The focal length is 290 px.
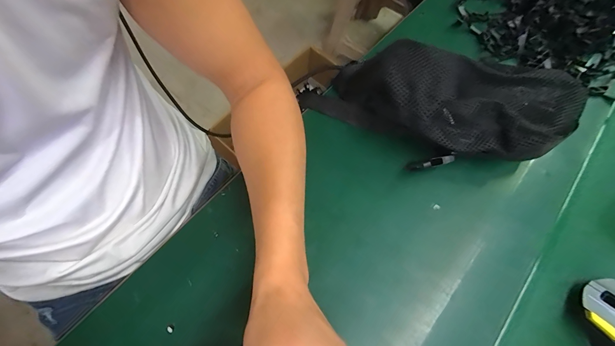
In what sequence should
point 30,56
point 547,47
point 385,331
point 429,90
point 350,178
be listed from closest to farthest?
point 30,56
point 385,331
point 429,90
point 350,178
point 547,47

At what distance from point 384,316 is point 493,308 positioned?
0.106 metres

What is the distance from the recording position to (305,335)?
0.587 ft

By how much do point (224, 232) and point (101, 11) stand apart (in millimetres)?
211

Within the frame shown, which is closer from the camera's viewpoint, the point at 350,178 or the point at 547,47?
the point at 350,178

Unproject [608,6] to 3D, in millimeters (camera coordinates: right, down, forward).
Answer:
(429, -237, 418)

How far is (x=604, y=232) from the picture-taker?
12.95 inches

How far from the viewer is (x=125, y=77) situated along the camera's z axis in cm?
29.5

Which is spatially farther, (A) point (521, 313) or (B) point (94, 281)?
(B) point (94, 281)

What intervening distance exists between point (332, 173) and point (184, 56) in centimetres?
19.2

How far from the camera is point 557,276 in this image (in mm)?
301

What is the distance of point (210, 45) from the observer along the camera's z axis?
24.6cm

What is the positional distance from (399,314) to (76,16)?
0.337 m

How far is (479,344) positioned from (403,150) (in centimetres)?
20.3

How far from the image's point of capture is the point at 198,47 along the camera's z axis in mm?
243

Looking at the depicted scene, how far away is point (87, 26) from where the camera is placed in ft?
0.629

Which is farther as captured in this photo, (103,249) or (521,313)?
(103,249)

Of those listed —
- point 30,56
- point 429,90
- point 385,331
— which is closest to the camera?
point 30,56

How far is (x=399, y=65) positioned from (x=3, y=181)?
370mm

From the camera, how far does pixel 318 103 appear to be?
1.240ft

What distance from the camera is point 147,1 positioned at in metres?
0.205

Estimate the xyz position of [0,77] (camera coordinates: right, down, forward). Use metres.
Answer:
(-0.179, -0.056, 0.171)

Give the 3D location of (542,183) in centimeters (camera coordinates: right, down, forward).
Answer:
(27.0, 1.2, 33.8)
